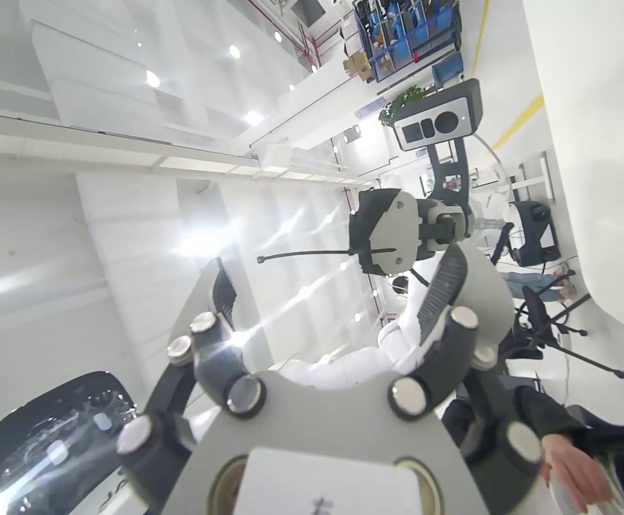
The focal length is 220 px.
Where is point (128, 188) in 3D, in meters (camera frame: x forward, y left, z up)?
(3.871, 3.604, 0.934)

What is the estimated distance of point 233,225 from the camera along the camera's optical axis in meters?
5.185

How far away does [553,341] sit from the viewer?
1.795m

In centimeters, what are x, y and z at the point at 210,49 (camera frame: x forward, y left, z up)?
(466.8, 257.5, 412.1)

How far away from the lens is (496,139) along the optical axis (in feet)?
10.697

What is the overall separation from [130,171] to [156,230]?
1.127m

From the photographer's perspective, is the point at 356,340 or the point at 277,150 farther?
the point at 356,340

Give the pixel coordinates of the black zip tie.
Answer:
[312, 254]

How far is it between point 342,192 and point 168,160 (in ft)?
16.628

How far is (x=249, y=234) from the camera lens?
212.58 inches

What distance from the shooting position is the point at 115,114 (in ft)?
11.151

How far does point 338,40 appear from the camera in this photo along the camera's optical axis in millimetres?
5621

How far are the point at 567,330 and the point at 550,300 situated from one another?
1.082ft

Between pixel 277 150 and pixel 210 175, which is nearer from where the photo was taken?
pixel 210 175

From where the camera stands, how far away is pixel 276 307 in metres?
5.317

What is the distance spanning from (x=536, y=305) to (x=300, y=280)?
15.624 feet

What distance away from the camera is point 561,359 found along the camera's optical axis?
2682 mm
